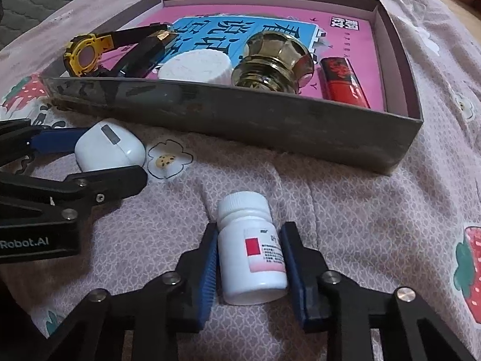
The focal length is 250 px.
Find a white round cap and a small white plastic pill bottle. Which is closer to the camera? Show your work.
White round cap: at (235, 205), depth ≈ 10.8 cm
Small white plastic pill bottle: at (251, 261), depth ≈ 8.8 cm
Comparison: 8.8 < 10.8
Answer: small white plastic pill bottle
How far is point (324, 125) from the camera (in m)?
0.114
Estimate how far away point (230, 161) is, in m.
0.140
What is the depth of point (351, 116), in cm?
10.3
